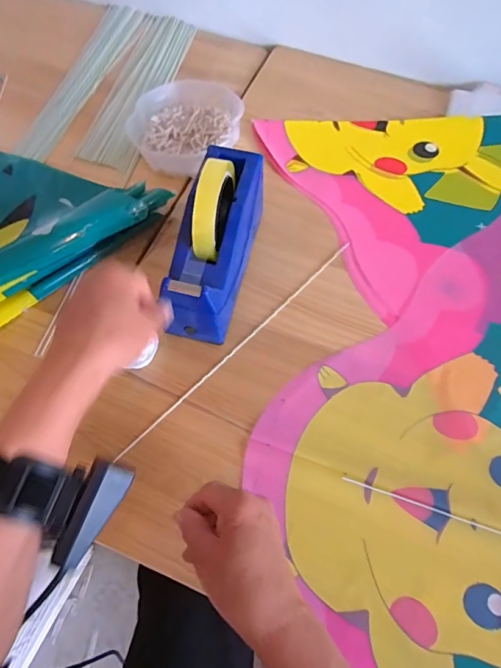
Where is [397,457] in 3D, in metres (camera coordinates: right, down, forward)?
(0.147, 0.123, 0.413)

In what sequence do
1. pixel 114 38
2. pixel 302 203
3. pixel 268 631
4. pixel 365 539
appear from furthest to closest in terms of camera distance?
1. pixel 114 38
2. pixel 302 203
3. pixel 365 539
4. pixel 268 631

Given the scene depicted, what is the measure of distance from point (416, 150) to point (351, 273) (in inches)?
9.84

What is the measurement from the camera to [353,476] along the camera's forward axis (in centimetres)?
40.3

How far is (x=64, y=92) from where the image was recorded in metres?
0.660

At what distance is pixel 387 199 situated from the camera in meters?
0.561

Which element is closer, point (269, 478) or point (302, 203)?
point (269, 478)

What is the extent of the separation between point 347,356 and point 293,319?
75 mm

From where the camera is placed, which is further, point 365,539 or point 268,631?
point 365,539

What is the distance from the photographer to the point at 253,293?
49.3cm

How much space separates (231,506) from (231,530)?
0.055 feet

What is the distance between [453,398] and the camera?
44.0 cm

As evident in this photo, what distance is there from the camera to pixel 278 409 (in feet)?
1.417

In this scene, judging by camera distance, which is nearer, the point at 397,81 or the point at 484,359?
the point at 484,359

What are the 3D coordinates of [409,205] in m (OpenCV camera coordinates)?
(0.213, -0.173, 0.556)

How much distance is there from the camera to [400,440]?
0.421 m

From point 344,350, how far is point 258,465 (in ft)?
0.518

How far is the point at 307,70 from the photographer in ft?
2.161

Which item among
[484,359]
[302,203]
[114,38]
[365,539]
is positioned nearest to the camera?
[365,539]

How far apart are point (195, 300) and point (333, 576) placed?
277 mm

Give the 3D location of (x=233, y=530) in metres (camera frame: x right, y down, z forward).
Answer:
(-0.011, 0.135, 0.283)

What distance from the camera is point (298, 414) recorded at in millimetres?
430

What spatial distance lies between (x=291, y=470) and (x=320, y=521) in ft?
0.172
